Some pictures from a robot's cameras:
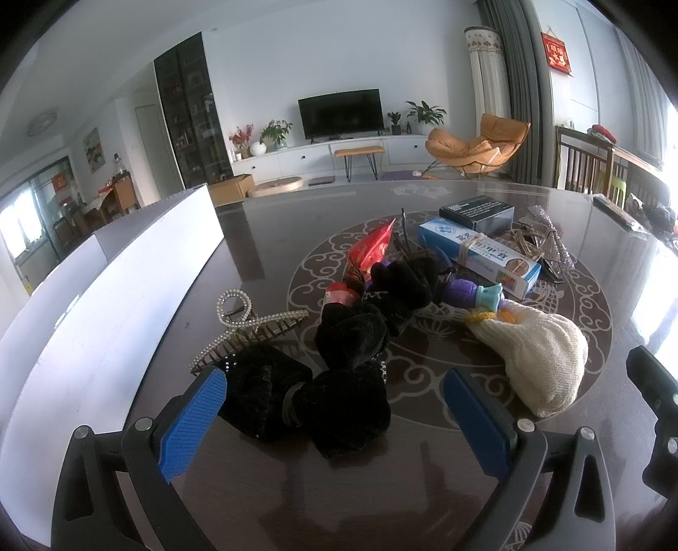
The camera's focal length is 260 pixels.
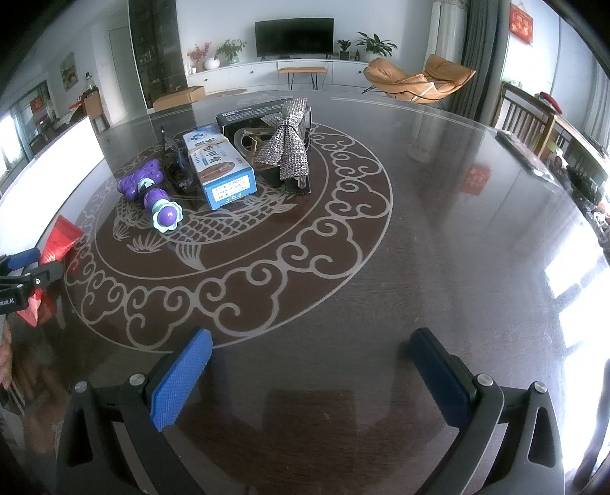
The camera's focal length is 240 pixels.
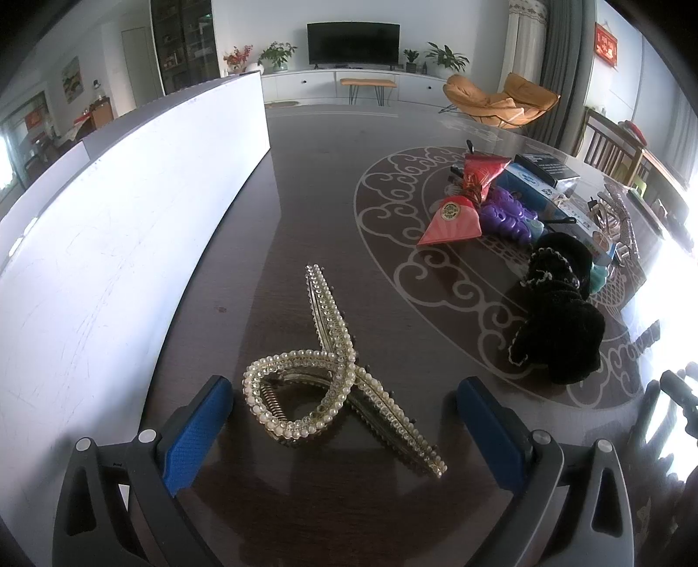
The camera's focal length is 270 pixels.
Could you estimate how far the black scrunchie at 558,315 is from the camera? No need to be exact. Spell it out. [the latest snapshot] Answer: One hundred one millimetres.
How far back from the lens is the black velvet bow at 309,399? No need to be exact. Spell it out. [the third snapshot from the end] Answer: One hundred thirty-seven millimetres.
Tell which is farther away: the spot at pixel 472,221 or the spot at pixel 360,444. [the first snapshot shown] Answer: The spot at pixel 472,221.
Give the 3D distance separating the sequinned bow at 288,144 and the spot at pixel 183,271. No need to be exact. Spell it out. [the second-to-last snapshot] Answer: One hundred thirteen millimetres.
